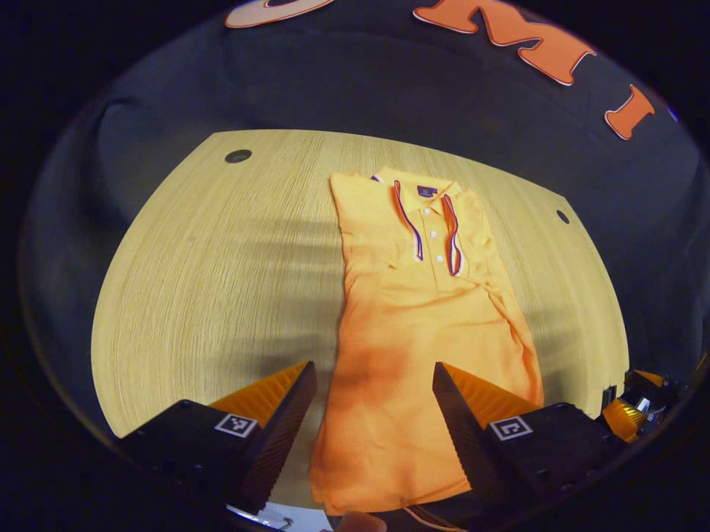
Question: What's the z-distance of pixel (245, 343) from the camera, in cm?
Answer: 22.9

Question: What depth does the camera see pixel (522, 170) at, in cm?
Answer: 51.4

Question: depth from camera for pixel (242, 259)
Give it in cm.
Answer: 28.4

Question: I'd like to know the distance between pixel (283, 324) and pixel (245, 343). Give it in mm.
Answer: 53

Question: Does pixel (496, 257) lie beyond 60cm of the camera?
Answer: no

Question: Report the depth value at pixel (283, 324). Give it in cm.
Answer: 24.8

